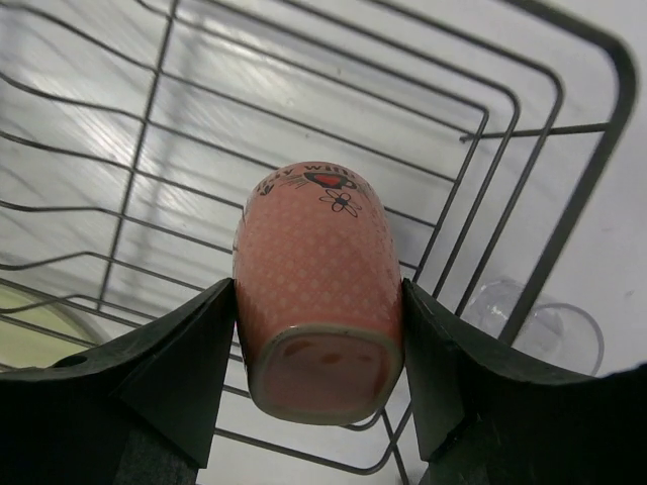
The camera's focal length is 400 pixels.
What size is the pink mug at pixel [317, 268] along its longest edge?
9.8 cm

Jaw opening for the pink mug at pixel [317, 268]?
5.3 cm

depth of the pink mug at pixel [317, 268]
11.9 cm

